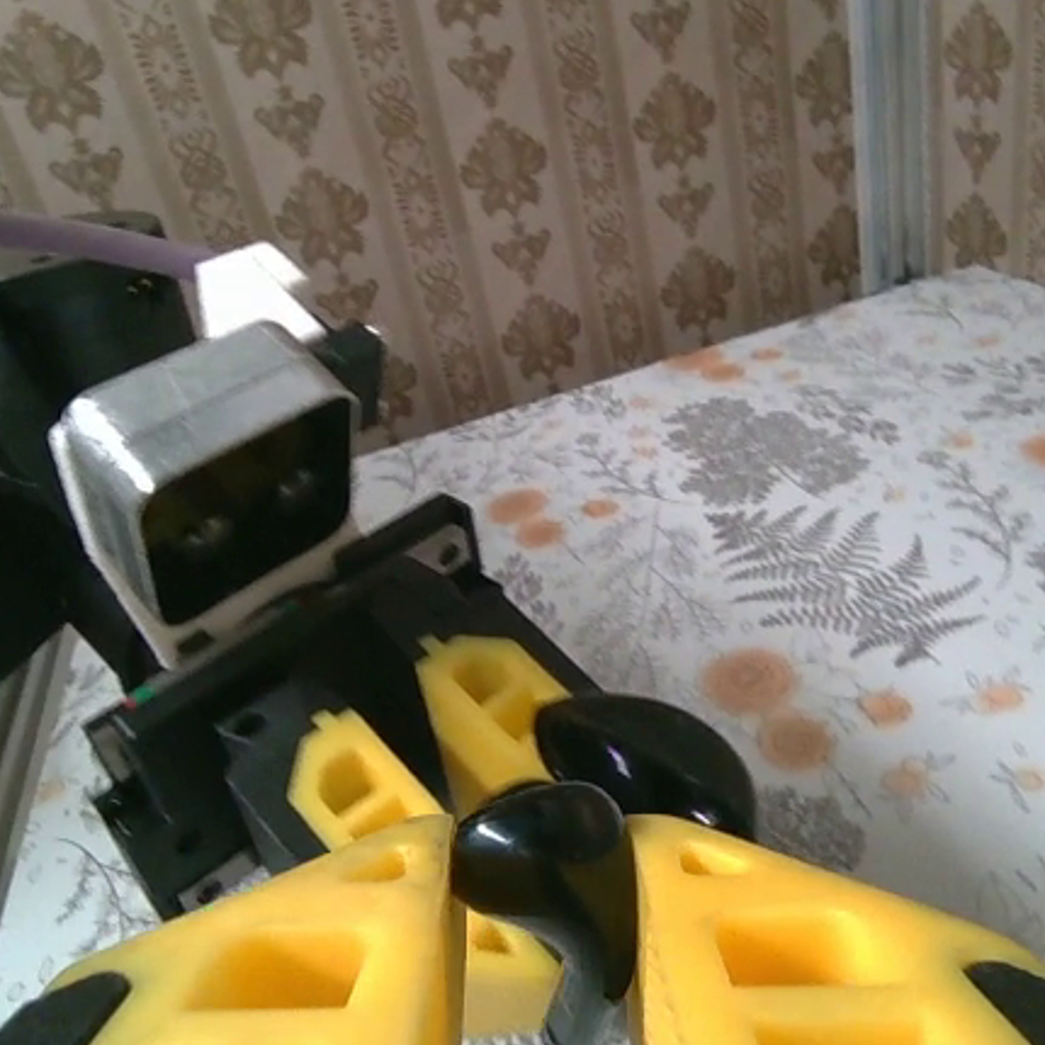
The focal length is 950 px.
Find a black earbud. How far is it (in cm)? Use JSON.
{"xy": [543, 856], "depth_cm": 8.0}
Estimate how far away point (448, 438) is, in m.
0.690
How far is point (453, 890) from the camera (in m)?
0.081
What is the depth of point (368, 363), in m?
0.178
